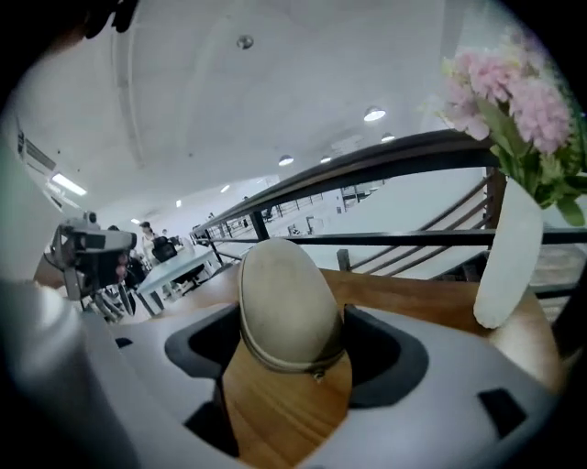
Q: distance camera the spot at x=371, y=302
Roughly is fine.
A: 9 in
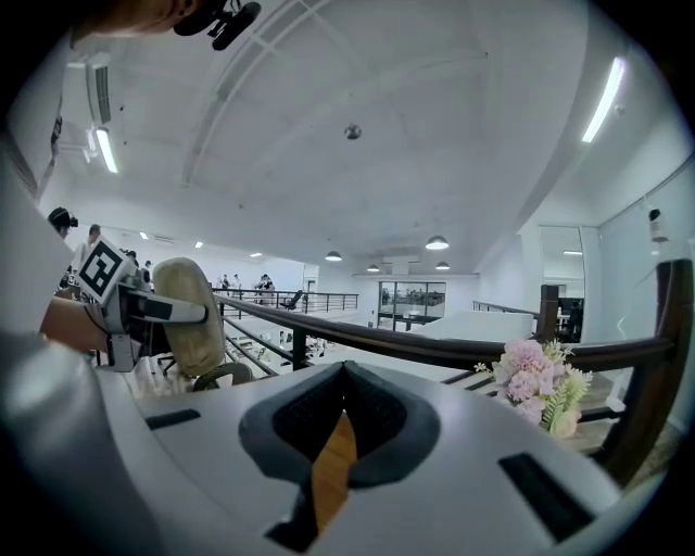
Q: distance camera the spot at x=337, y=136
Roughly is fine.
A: 82 in
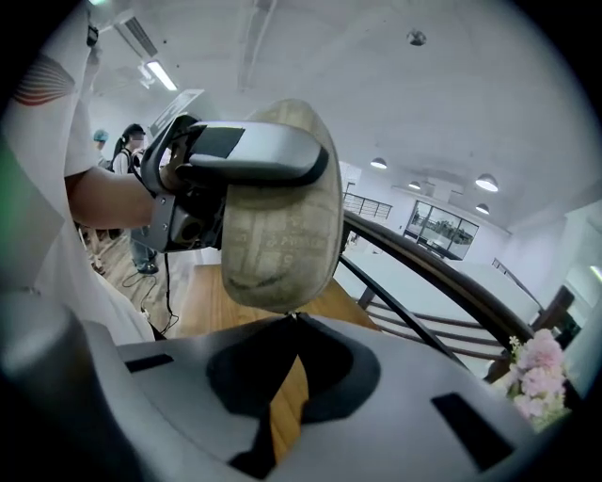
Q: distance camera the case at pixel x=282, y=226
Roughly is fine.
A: 3 in
